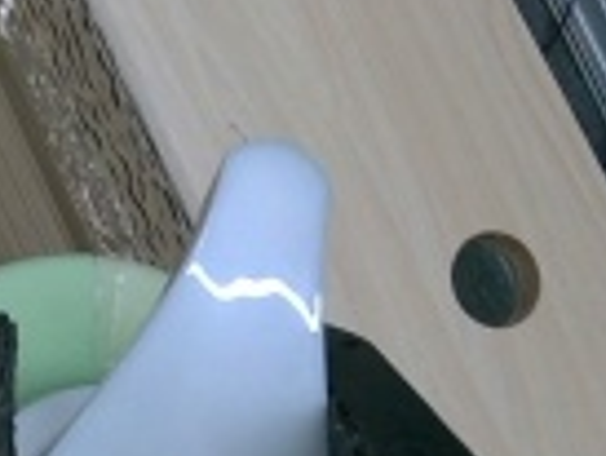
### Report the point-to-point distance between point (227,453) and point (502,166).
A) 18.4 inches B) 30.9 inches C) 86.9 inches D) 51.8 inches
A

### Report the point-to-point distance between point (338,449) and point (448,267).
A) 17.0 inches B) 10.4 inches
A

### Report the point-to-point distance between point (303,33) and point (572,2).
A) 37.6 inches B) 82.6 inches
A

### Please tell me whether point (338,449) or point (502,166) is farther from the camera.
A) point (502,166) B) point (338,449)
A

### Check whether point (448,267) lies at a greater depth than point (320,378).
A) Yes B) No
A

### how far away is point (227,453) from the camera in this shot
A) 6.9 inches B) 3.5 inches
B

